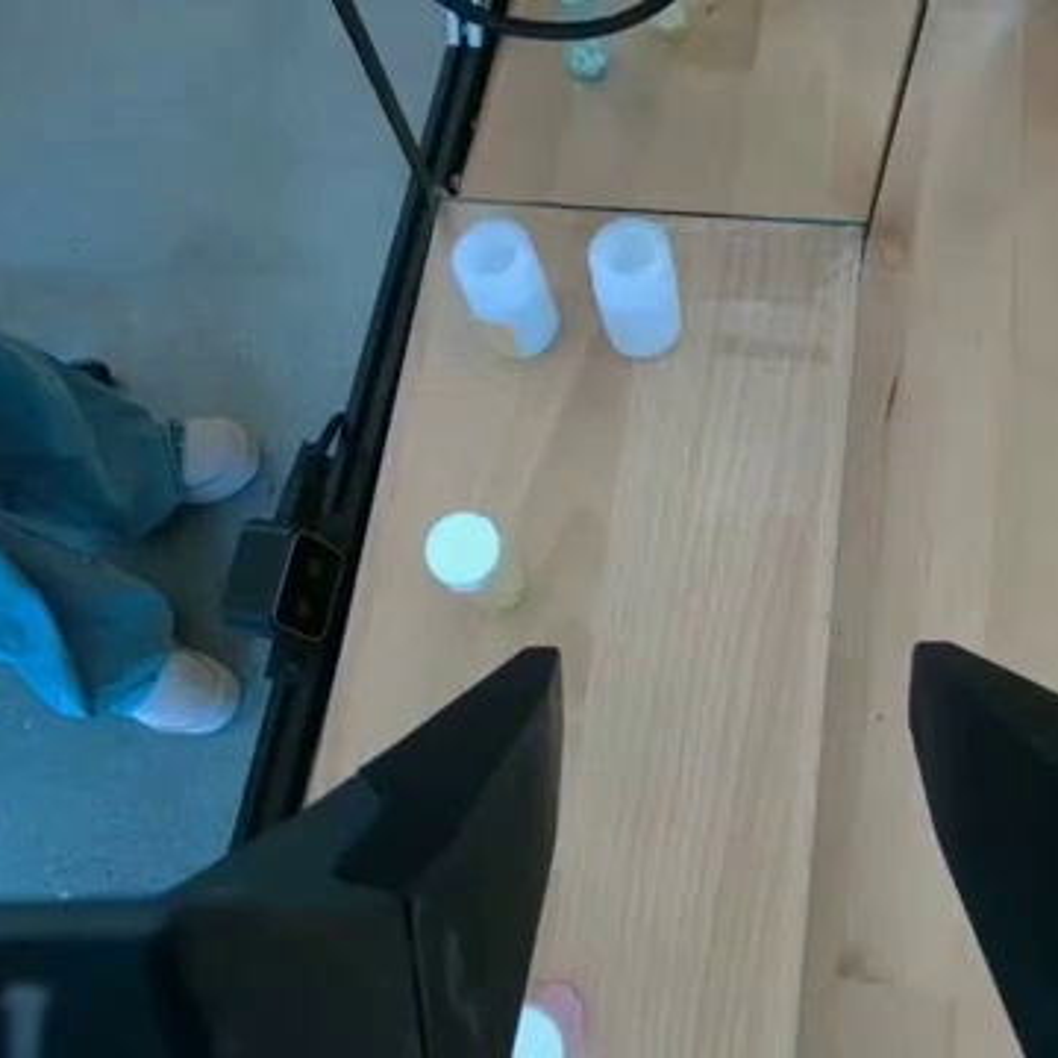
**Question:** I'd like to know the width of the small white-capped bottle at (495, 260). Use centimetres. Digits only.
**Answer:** 3.3

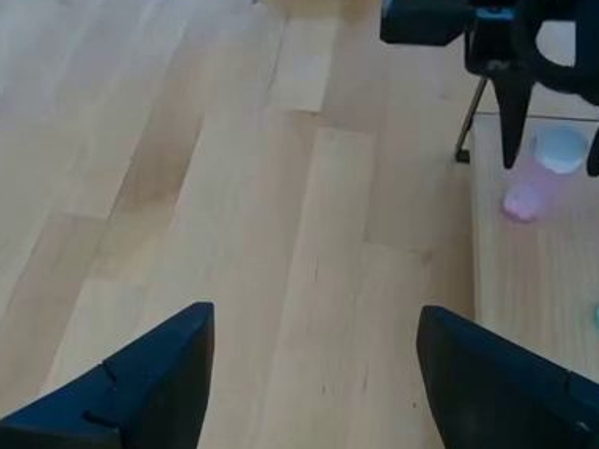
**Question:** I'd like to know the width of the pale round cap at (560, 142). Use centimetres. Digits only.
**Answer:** 2.6

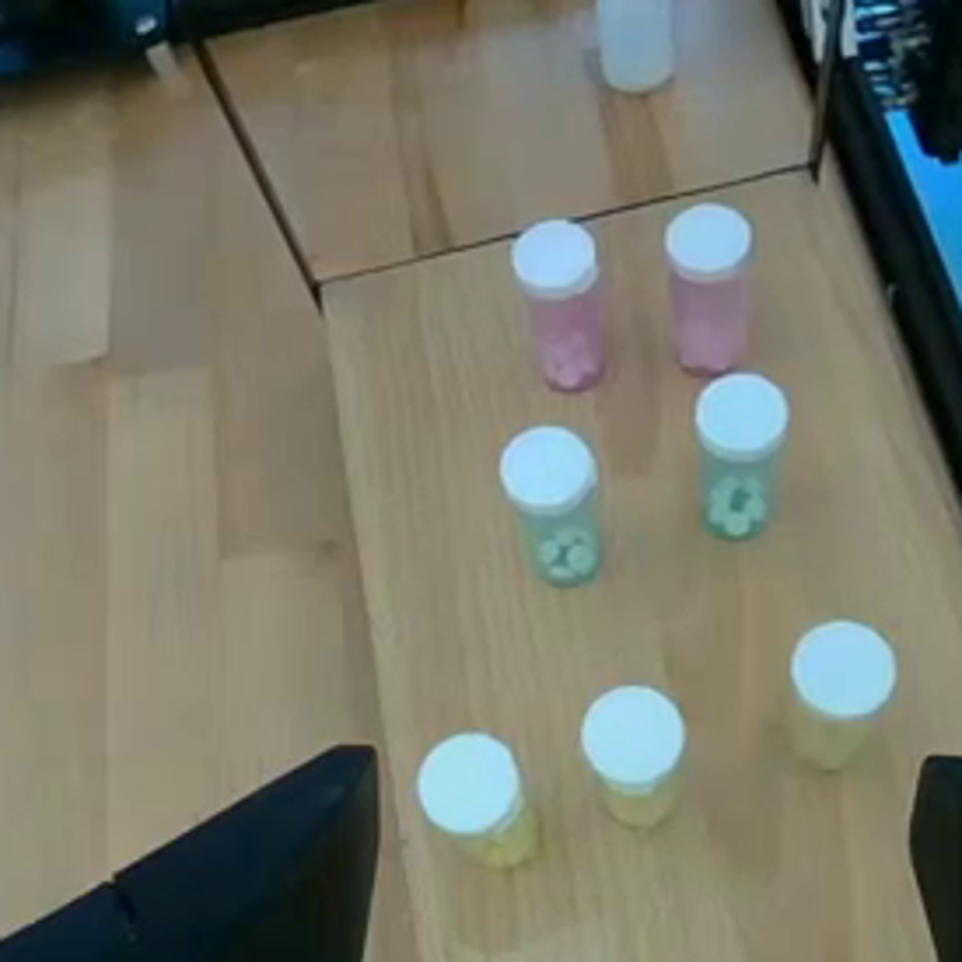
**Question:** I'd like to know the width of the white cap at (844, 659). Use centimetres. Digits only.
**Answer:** 2.6

